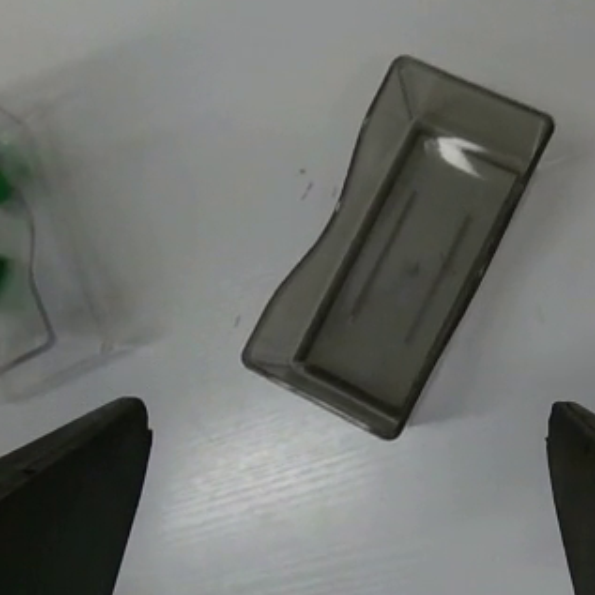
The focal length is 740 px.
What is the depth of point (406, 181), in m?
0.395
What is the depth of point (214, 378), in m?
0.401
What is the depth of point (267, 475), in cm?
39.0
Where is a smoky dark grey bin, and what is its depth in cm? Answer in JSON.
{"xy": [404, 252], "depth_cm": 39.1}
